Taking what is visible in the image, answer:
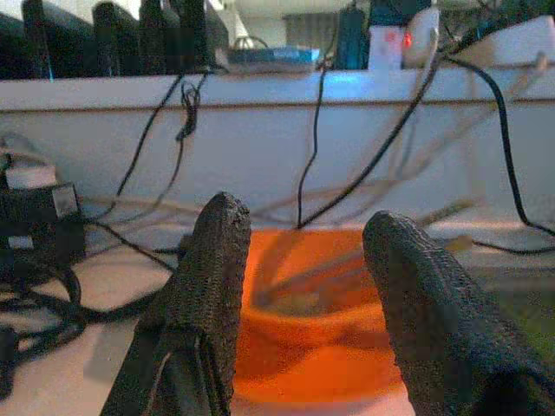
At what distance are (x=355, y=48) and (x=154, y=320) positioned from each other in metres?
0.48

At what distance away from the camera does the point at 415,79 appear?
393 millimetres

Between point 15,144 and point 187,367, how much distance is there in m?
0.54

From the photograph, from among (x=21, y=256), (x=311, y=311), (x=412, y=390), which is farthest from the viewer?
(x=21, y=256)

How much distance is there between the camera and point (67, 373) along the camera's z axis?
0.26m

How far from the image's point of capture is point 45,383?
0.819ft

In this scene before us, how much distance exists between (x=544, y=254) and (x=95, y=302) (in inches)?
20.90

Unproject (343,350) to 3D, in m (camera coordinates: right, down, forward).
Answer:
(0.051, 0.106, 0.269)

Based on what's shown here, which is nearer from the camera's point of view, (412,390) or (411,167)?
(412,390)

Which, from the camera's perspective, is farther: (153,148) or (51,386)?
(153,148)

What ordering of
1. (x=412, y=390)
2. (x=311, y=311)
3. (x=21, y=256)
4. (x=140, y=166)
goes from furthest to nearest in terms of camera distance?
1. (x=140, y=166)
2. (x=21, y=256)
3. (x=311, y=311)
4. (x=412, y=390)

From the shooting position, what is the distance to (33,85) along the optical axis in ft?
1.41

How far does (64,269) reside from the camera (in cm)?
31.6

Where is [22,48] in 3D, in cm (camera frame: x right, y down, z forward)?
(-33.8, -21.9, 46.2)

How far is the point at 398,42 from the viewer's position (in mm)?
444

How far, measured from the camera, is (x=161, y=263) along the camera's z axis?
43.6cm

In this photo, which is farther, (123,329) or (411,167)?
(411,167)

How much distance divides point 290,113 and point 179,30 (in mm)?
196

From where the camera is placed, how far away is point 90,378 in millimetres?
254

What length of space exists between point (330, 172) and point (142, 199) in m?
0.25

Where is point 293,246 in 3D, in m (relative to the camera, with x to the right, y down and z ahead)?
(0.017, 0.036, 0.371)

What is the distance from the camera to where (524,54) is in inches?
14.57

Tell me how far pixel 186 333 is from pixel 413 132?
41.2cm
